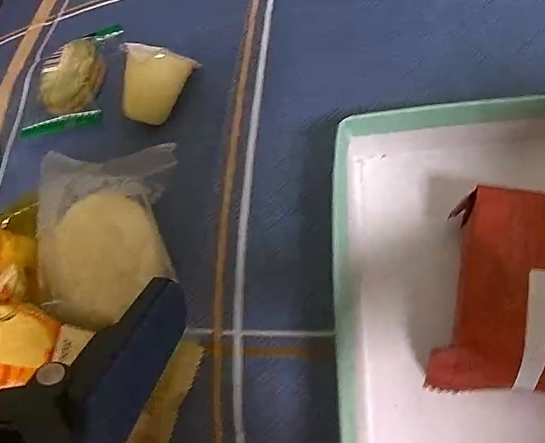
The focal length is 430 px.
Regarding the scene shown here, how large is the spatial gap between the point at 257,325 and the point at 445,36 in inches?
6.44

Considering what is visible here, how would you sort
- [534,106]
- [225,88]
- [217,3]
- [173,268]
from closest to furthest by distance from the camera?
[534,106] < [173,268] < [225,88] < [217,3]

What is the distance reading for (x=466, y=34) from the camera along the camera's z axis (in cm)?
18.6

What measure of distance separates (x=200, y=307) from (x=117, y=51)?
179 mm

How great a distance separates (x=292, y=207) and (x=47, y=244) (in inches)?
4.45

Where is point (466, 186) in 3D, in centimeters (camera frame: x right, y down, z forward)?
(7.8, -1.3, 16.3)

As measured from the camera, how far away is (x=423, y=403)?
144mm

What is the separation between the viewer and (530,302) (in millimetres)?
120

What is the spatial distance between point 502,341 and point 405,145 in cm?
8.6

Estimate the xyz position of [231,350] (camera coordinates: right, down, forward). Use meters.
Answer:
(-0.019, 0.054, 0.177)

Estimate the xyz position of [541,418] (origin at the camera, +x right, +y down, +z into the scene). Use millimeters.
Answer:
(93, 78, 127)

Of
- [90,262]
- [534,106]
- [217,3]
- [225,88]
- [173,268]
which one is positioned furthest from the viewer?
[217,3]

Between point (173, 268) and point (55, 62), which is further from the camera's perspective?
point (55, 62)

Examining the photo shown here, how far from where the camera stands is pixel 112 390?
7.8 cm

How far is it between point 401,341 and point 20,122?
286 mm

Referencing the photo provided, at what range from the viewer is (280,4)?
0.749 ft

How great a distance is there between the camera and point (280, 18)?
0.735 feet

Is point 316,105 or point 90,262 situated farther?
point 316,105

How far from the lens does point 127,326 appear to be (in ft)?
0.297

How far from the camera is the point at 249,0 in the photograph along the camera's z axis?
23.7cm

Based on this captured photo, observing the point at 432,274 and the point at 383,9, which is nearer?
the point at 432,274

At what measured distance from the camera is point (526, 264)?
0.410 feet

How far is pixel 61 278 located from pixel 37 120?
15.2 cm
